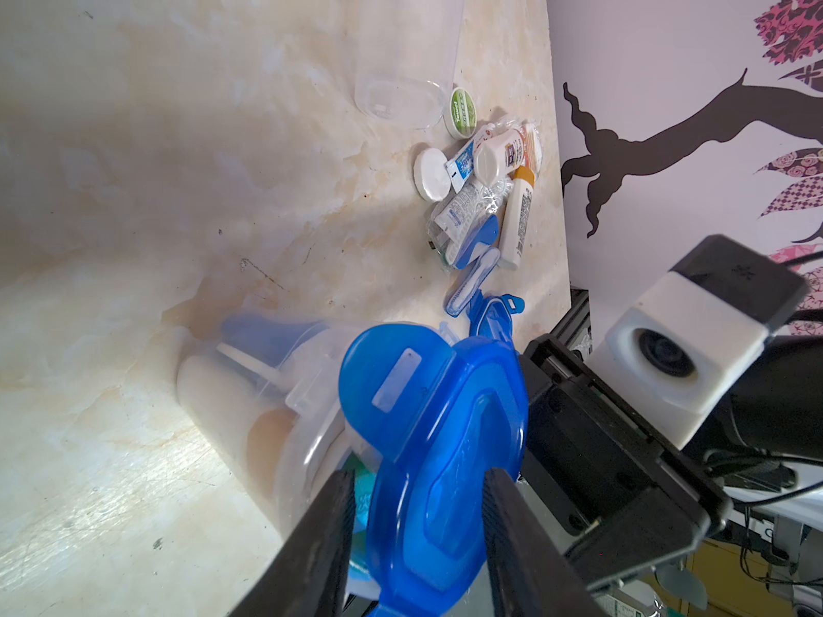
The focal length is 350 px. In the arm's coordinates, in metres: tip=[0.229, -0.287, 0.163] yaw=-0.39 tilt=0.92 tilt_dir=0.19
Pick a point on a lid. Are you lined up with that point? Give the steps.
Lid: at (439, 428)
Where the gripper would land if lowered straight down: (217, 388)
Error right in the image: about 0.004 m
Error up in the image: about 0.017 m, ignoring height (the point only appears below the landing spot because of the viewpoint)
Image right, in the arm's axes = (cos(yaw), sin(yaw)) = (cos(-0.39), sin(-0.39)) = (0.925, -0.380)
Image up, in the arm's axes = (-sin(yaw), cos(yaw)) = (0.380, 0.925)
Move = error right * image right + error up * image up = 0.004 * (0.925, -0.380) + 0.017 * (0.380, 0.925) = (0.010, 0.014) m
New position = tip + move = (0.229, -0.287) + (0.010, 0.014) = (0.239, -0.273) m
Distance to move = sqrt(0.010^2 + 0.014^2) = 0.017 m
Lined up (within 0.02 m)? 0.017 < 0.02, so yes
